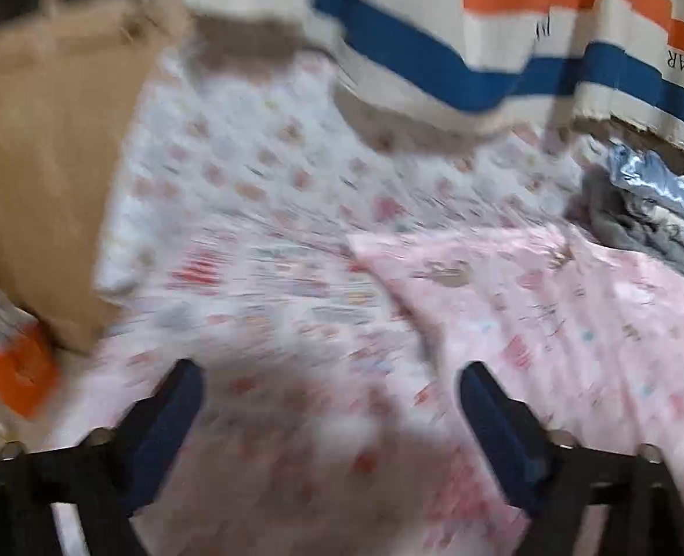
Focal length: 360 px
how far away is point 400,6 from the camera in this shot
Approximately 0.30 metres.
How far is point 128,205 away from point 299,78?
Approximately 0.28 metres.
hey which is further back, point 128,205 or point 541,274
Point 128,205, it's more distant.
